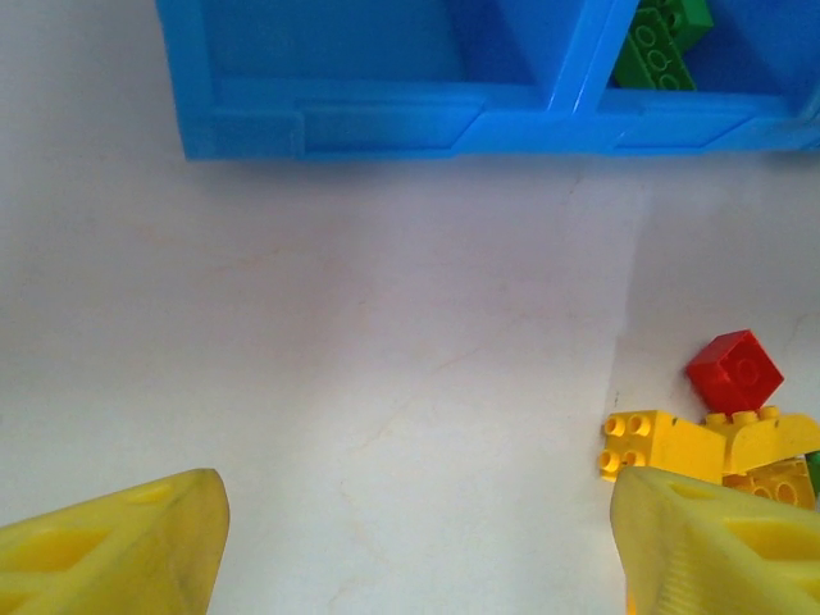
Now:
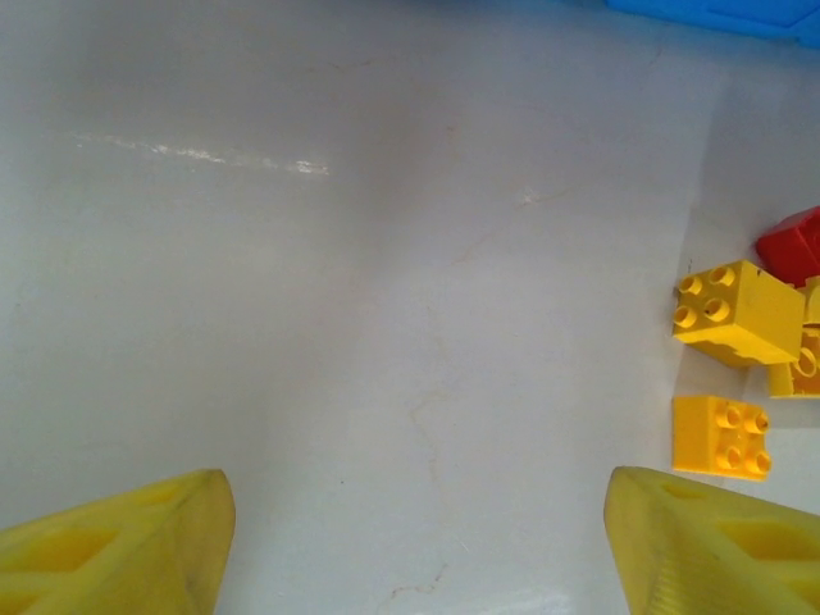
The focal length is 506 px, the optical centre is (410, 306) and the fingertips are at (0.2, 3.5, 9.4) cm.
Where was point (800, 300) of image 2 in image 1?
[720, 444]
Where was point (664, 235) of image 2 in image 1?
[589, 371]
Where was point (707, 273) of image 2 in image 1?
[627, 418]
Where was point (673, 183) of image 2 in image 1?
[596, 316]
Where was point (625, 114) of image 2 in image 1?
[543, 253]
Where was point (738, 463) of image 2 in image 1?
out of view
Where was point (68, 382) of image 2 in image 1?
out of view
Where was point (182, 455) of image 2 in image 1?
out of view
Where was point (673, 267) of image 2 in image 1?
[600, 403]
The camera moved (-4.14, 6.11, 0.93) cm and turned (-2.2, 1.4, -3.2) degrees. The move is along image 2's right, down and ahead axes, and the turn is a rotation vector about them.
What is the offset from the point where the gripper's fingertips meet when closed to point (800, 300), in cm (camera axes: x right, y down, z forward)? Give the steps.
Match in image 1: (720, 444)
Lens distortion: small
Without the rotation = (720, 444) rotated by (2.2, -1.4, 3.2) degrees = (693, 438)
Parallax in y = 438 − 300 = 138 px
Pixels from centre = 438 − 306 = 132 px
Depth = (focal length × move down − pixels from centre × move ahead) ÷ parallax = (506 × 6.11 − 132 × 0.93) ÷ 138 = (3091.66 − 122.76) ÷ 138 = 2968.9 ÷ 138 = 21.5 cm
Right of the camera ≈ 16.8 cm
Down from the camera ≈ -0.3 cm
From the fingertips = (right, down, depth) − fingertips = (16.8, -0.3, 21.5) − (0.2, 3.5, 9.4) = (16.6, -3.8, 12.1) cm
Between the fingers? no
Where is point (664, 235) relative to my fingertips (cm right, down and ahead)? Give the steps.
Match in image 1: (589, 371)
Lens distortion: small
Without the rotation = (589, 371) rotated by (2.2, -1.4, 3.2) degrees = (571, 360)
Parallax in y = 360 − 235 = 125 px
Pixels from centre = 360 − 306 = 54 px
Depth = (focal length × move down − pixels from centre × move ahead) ÷ parallax = (506 × 6.11 − 54 × 0.93) ÷ 125 = (3091.66 − 50.22) ÷ 125 = 3041.44 ÷ 125 = 24.3 cm
Right of the camera = (x − centre x) × depth ÷ focal length = (664 − 410) × 24.3 ÷ 506 = 12.2 cm
Down from the camera = (y − centre y) × depth ÷ focal length = (235 − 306) × 24.3 ÷ 506 = -3.4 cm
From the fingertips = (right, down, depth) − fingertips = (12.2, -3.4, 24.3) − (0.2, 3.5, 9.4) = (12.0, -6.9, 14.9) cm
Between the fingers? no
